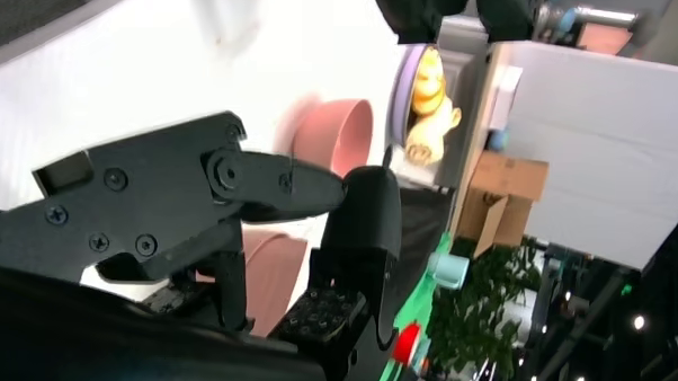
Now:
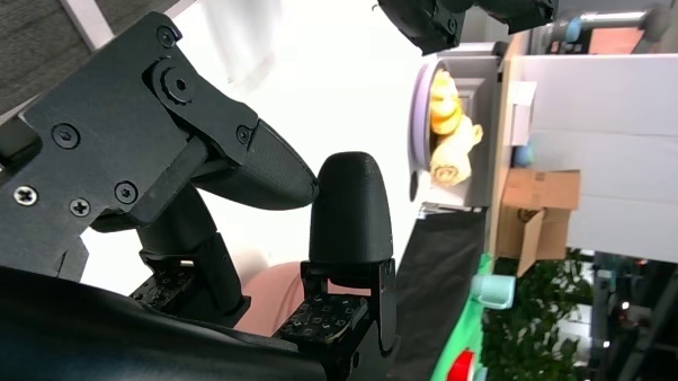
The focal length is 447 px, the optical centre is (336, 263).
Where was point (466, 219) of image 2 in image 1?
[433, 198]
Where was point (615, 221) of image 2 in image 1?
[572, 217]
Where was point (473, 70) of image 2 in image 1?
[463, 45]
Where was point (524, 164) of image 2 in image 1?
[497, 148]
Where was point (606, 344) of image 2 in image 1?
[544, 329]
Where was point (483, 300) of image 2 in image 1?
[437, 277]
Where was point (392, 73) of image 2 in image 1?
[382, 46]
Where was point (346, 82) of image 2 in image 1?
[334, 52]
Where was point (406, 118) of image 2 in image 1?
[388, 94]
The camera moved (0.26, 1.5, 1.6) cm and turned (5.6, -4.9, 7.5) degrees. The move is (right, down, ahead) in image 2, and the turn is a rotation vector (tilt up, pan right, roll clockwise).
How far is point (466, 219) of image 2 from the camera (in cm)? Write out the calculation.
Match in image 1: (433, 198)
Lens distortion: small
Corrected for the turn = (433, 198) rotated by (-5.6, 4.9, -7.5) degrees = (466, 226)
Shift in y = 226 - 219 = 7 px, too small to triangulate
Depth by eye ≈ 108.1 cm
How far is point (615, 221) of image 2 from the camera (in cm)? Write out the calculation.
Match in image 1: (572, 217)
Lens distortion: small
Corrected for the turn = (572, 217) rotated by (-5.6, 4.9, -7.5) degrees = (615, 225)
Shift in y = 225 - 221 = 4 px, too small to triangulate
Depth by eye ≈ 208.8 cm
